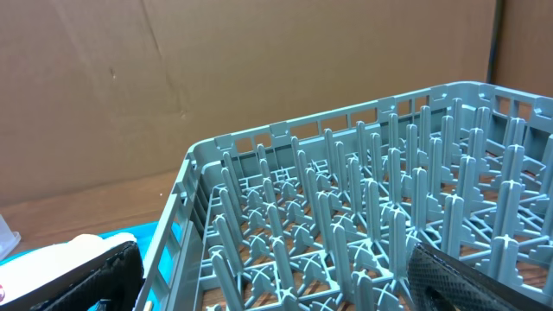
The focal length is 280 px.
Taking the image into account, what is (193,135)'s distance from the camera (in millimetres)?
612

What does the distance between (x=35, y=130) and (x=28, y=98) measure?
0.224 ft

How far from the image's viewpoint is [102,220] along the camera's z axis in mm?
505

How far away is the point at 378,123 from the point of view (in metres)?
0.475

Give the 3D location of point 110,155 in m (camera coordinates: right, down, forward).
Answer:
(-0.364, 0.004, 0.617)

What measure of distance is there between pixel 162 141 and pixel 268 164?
270 mm

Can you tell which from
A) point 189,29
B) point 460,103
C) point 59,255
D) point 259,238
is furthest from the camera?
point 189,29

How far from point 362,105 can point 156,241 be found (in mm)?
365

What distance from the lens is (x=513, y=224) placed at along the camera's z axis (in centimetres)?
25.4

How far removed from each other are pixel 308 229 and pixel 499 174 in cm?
26.8

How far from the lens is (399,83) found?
59.6 cm

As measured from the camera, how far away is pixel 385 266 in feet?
0.964

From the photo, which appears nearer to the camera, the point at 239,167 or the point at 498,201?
the point at 498,201

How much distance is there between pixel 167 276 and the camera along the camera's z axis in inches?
10.59

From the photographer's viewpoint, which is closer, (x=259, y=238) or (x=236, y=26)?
(x=259, y=238)

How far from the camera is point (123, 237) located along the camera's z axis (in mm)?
392

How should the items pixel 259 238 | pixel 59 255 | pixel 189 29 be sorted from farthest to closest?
pixel 189 29
pixel 59 255
pixel 259 238

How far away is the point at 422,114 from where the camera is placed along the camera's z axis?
0.470m

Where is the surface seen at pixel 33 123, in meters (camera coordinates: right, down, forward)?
(-0.499, -0.064, 0.575)

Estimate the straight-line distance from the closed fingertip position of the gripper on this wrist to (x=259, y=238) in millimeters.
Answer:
241

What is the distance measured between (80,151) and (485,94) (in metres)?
0.780

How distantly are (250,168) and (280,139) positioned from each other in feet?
0.247

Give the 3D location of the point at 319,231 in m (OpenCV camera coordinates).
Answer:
(0.057, 0.099, 0.358)

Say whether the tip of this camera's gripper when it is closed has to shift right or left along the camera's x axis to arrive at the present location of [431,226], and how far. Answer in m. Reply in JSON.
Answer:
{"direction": "right", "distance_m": 0.179}

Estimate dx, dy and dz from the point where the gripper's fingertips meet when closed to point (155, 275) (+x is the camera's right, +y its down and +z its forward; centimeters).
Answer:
(-9.8, 6.6, 13.7)

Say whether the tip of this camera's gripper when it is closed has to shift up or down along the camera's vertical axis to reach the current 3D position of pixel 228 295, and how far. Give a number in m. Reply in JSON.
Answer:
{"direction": "down", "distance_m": 0.090}

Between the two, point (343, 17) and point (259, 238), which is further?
point (343, 17)
